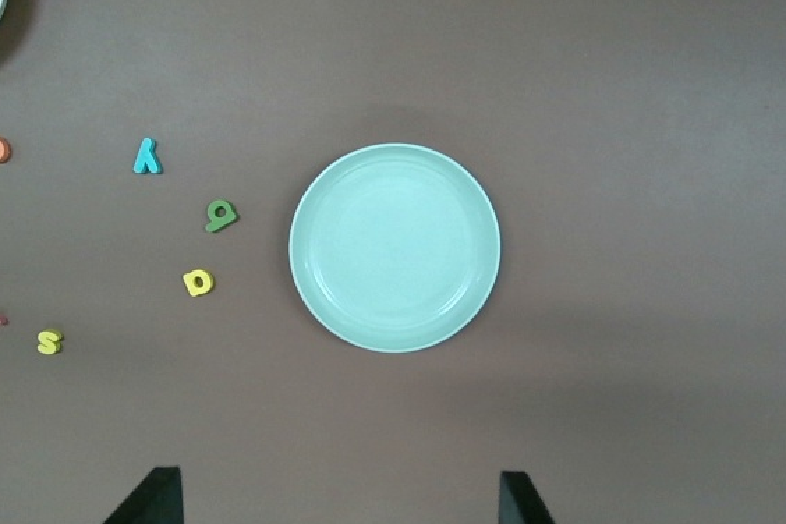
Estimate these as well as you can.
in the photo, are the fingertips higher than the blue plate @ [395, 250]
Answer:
No
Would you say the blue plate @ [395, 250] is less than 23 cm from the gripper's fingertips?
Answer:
No
